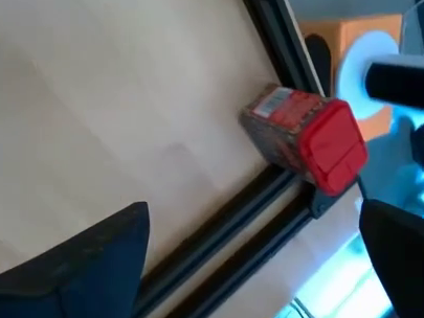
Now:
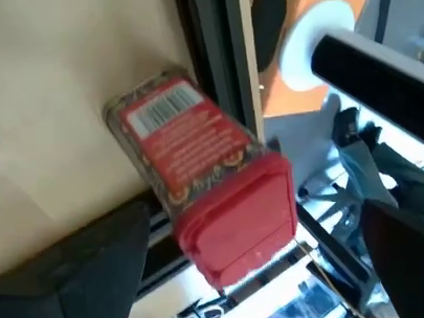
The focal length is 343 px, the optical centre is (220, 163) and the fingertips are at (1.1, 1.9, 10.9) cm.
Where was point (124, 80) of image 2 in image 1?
[246, 96]
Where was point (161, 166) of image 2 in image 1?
[281, 122]
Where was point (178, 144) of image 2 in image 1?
[286, 111]
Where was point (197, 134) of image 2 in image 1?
[294, 104]
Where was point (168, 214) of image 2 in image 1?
[291, 141]
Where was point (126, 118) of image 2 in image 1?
[253, 112]
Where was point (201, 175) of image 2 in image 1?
[303, 117]
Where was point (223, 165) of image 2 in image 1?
[313, 110]
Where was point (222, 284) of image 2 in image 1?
[332, 188]
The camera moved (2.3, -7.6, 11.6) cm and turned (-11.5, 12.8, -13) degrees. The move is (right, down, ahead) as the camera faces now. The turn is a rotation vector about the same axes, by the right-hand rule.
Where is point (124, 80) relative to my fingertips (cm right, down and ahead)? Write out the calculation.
In image 1: (246, 96)
Lens distortion: small
With the camera's turn undone = (246, 96) rotated by (11.5, -12.8, 13) degrees = (192, 20)
Shift in x = 192 - 124 = 68 px
Pixels from centre = 192 - 220 = -28 px
Depth = (focal length * move right - pixels from centre * move ahead) / shift = (343 * 2.3 - (-28) * 11.6) / 68 = (788.9 - (-324.8)) / 68 = 1113.7 / 68 = 16.4 cm
Right of the camera = (x - centre x) * depth / focal length = (124 - 220) * 16.4 / 343 = -4.6 cm
Down from the camera = (y - centre y) * depth / focal length = (80 - 163) * 16.4 / 343 = -4.0 cm
Offset = (right, down, depth) - fingertips = (-4.6, -4.0, 16.4) - (1.1, 1.9, 10.9) = (-5.7, -5.9, 5.5) cm
Between the fingers? no
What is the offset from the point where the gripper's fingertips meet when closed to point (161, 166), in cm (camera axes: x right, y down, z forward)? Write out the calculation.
In image 1: (281, 122)
Lens distortion: small
With the camera's turn undone = (281, 122) rotated by (11.5, -12.8, 13) degrees = (221, 58)
Shift in y = 58 - 166 = -108 px
Pixels from centre = 58 - 163 = -105 px
Depth = (focal length * move down - pixels from centre * move ahead) / shift = (343 * (-7.6) - (-105) * 11.6) / (-108) = (-2606.8 - (-1218)) / (-108) = -1388.8 / (-108) = 12.9 cm
Right of the camera = (x - centre x) * depth / focal length = (161 - 220) * 12.9 / 343 = -2.2 cm
Down from the camera = (y - centre y) * depth / focal length = (166 - 163) * 12.9 / 343 = 0.1 cm
Offset = (right, down, depth) - fingertips = (-2.2, 0.1, 12.9) - (1.1, 1.9, 10.9) = (-3.3, -1.8, 2.0) cm
Between the fingers? no
